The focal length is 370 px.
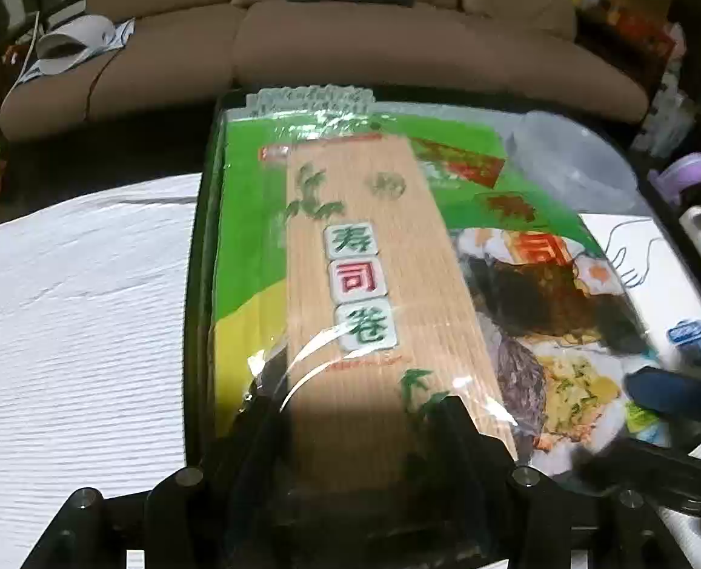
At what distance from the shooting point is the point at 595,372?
0.13 metres

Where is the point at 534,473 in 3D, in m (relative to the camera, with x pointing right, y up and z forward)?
(0.042, -0.042, 0.070)

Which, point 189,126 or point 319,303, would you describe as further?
point 189,126

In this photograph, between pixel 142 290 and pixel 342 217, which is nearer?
pixel 342 217

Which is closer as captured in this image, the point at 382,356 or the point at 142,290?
the point at 382,356

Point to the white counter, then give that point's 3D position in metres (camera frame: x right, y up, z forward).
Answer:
(55, 342), at (-0.234, -0.041, 0.225)

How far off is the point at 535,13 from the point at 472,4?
257 millimetres

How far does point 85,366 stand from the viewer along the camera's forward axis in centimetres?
22.0

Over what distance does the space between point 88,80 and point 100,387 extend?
72.2 centimetres

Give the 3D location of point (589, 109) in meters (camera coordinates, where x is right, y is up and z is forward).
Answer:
(0.692, 0.529, 0.846)

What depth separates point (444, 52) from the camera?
0.71 metres

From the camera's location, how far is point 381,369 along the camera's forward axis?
12.4cm

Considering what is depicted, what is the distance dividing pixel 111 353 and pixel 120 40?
847 mm

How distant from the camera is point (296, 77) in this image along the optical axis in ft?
2.22

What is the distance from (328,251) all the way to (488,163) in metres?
0.13

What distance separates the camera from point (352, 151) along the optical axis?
0.21 meters

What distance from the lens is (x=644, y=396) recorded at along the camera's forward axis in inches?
4.72

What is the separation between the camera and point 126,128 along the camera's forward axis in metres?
0.65
